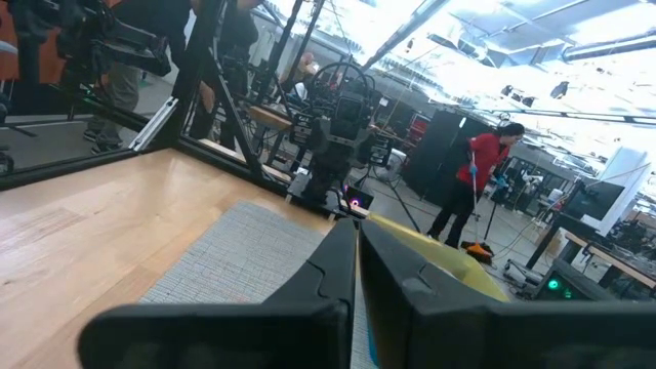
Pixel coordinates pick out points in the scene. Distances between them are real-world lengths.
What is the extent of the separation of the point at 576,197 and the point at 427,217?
1.704 metres

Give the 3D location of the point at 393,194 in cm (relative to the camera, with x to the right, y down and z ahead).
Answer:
(99.7, 17.0, 508.8)

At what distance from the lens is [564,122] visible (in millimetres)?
4663

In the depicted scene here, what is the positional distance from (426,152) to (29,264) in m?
5.299

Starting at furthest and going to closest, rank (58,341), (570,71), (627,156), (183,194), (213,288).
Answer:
1. (570,71)
2. (627,156)
3. (183,194)
4. (213,288)
5. (58,341)

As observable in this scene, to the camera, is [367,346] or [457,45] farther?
[457,45]

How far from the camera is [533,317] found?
0.035 metres

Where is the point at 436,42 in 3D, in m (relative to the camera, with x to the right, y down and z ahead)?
(1.629, -2.105, 4.991)

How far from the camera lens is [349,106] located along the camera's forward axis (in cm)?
60.1

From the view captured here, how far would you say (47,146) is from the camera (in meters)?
2.148

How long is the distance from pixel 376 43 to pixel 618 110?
10.652ft

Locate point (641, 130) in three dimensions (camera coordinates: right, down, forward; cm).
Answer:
(382.9, -63.8, 404.9)

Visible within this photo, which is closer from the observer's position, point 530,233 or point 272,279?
point 272,279

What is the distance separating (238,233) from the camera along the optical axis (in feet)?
1.710

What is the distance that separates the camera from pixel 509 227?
195.87 inches

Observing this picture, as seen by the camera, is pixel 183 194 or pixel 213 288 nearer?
pixel 213 288

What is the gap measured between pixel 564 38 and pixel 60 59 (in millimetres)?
5316

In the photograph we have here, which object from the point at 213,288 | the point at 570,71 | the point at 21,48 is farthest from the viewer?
the point at 570,71

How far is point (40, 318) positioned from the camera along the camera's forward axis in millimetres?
263

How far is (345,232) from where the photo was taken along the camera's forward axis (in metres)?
0.091

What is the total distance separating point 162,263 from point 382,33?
4.971 metres

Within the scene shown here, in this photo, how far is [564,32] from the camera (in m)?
4.164

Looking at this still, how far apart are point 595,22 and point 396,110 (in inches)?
100.39
